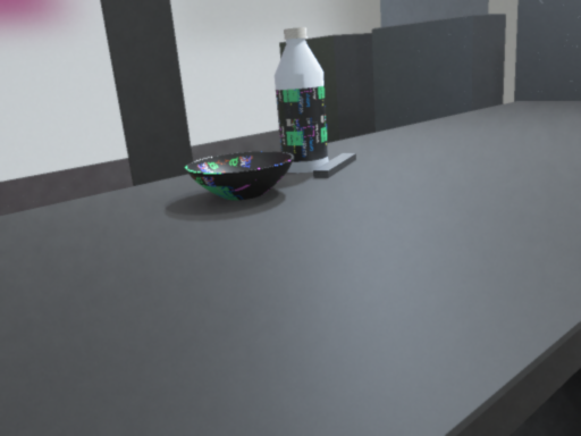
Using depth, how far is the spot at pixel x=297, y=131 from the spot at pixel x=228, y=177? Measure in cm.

18 cm.

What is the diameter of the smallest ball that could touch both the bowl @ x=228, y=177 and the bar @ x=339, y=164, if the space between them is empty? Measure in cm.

5 cm.

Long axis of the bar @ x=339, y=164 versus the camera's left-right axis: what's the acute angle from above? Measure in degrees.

65°.

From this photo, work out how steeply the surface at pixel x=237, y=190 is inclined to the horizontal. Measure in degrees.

42°.

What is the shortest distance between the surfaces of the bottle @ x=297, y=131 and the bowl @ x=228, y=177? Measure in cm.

6 cm.

